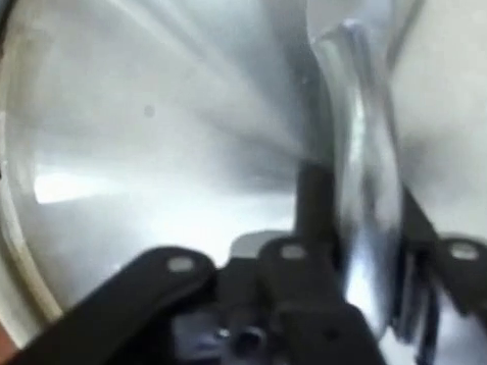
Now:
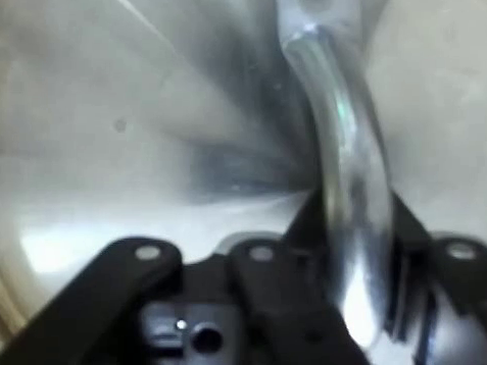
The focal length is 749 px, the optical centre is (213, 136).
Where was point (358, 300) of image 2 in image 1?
on the gripper
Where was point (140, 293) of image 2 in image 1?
on the gripper
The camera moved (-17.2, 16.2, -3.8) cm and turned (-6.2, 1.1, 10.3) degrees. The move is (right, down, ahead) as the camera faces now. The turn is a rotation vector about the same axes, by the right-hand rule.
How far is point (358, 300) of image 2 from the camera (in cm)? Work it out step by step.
Match in image 1: it moves with the camera, so can't triangulate
Estimated depth ≈ 10.5 cm
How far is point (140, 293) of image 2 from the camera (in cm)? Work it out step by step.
Match in image 1: it moves with the camera, so can't triangulate
Estimated depth ≈ 11.2 cm
